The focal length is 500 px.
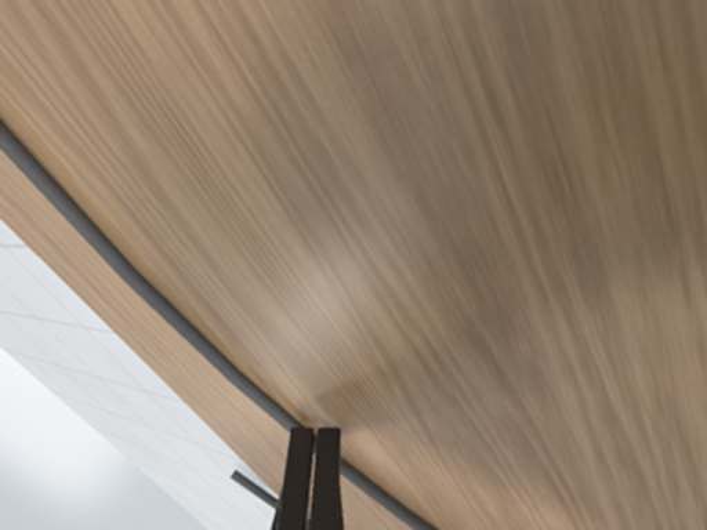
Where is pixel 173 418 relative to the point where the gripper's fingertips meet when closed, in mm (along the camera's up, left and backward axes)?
(-22, 70, -87)

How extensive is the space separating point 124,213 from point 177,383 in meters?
0.086

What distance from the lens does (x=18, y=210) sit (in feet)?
0.449

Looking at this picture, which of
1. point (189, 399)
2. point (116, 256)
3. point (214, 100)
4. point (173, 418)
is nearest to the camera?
point (214, 100)

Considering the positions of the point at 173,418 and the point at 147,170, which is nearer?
the point at 147,170

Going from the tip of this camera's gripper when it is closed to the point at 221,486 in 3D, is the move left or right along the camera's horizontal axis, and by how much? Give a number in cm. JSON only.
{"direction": "left", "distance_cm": 6.2}

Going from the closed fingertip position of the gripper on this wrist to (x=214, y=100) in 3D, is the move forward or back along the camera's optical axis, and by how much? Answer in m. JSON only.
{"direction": "back", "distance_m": 0.063}

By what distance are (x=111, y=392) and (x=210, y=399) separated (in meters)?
0.101

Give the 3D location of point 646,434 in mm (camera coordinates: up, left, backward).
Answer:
(-27, -46, -79)

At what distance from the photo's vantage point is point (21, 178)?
122 millimetres

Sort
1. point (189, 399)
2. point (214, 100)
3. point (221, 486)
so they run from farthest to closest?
1. point (221, 486)
2. point (189, 399)
3. point (214, 100)

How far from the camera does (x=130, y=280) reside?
125 mm

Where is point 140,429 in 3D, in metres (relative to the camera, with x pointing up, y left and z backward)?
(-0.090, 0.116, -0.274)

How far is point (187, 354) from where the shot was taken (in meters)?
0.152

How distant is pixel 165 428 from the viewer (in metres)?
0.244

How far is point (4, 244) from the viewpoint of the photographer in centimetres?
16.8

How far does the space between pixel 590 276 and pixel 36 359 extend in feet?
0.974

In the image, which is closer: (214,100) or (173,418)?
(214,100)

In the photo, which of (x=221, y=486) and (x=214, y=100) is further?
(x=221, y=486)

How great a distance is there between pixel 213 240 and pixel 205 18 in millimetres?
46

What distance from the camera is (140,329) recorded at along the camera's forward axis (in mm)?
157

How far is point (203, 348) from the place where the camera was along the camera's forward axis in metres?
0.134

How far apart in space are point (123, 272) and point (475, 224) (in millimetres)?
92

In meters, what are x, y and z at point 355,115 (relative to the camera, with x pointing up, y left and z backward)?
(0.019, 0.000, -0.064)

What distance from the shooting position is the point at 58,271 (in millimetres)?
155

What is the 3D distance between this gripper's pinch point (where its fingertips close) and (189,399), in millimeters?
69

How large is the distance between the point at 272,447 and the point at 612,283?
143mm
